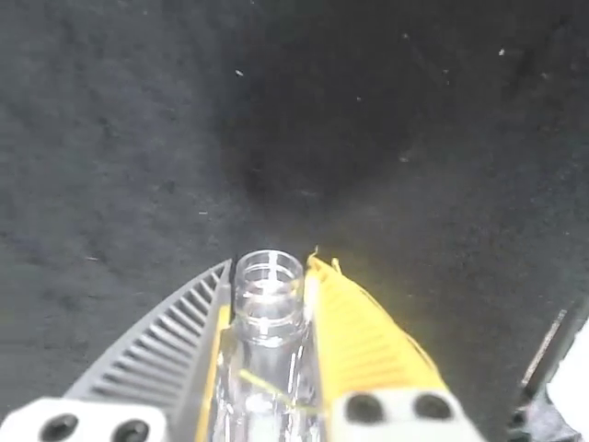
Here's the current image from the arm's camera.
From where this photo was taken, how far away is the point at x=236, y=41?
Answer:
About 12.7 cm.
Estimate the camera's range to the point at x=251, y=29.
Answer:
About 12.6 cm.
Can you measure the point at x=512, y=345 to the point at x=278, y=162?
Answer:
About 12.3 cm.
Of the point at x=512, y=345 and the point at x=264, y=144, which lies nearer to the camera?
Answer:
The point at x=264, y=144.
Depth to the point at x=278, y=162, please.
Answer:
About 14.2 cm.
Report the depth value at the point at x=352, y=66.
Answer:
About 13.0 cm.
